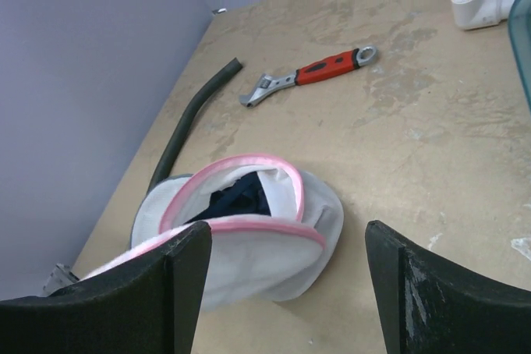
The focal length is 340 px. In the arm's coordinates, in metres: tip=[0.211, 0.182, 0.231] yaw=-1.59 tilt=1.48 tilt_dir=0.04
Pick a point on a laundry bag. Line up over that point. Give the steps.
Laundry bag: pixel (240, 196)
Where the gripper would land: (421, 320)
Offset right in the image ≈ -0.155 m
Offset up in the image ≈ 0.138 m
Image right, in the arm's axes = (cos(yaw), sin(yaw)) = (cos(-1.59), sin(-1.59)) = (-0.019, -1.000)
Image up, in the arm's axes = (-sin(yaw), cos(yaw)) = (1.000, -0.019)
Move = offset right · image right + offset up · image up = -0.155 · (-0.019, -1.000) + 0.138 · (1.000, -0.019) = (0.141, 0.152) m
Target = tip + move = (0.211, 0.182) + (0.141, 0.152) = (0.352, 0.334) m
Distance to move = √(0.141² + 0.152²) = 0.207 m
Lined up before moving (within 0.02 m)? 0.207 ≥ 0.02, so no
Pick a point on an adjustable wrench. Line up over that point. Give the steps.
Adjustable wrench: pixel (339, 64)
Where the gripper would land: (421, 320)
Offset right in the image ≈ -0.040 m
Offset up in the image ≈ 0.361 m
Image right, in the arm's axes = (cos(yaw), sin(yaw)) = (cos(-1.59), sin(-1.59)) = (-0.019, -1.000)
Image up, in the arm's axes = (-sin(yaw), cos(yaw)) = (1.000, -0.019)
Move = offset right · image right + offset up · image up = -0.040 · (-0.019, -1.000) + 0.361 · (1.000, -0.019) = (0.362, 0.033) m
Target = tip + move = (0.211, 0.182) + (0.362, 0.033) = (0.573, 0.215) m
Distance to move = √(0.362² + 0.033²) = 0.364 m
Lined up before moving (within 0.02 m)? 0.364 ≥ 0.02, so no
